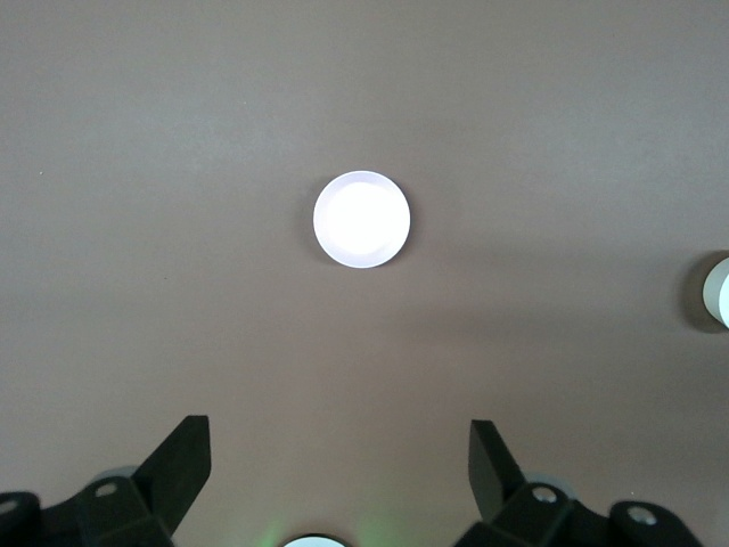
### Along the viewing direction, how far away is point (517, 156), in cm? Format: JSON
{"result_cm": 58}

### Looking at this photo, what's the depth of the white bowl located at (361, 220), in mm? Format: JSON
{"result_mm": 586}

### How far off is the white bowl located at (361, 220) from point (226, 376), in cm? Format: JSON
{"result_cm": 30}

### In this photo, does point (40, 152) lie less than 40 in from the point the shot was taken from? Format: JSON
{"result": true}

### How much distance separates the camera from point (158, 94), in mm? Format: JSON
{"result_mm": 563}

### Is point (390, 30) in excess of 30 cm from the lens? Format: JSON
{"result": true}

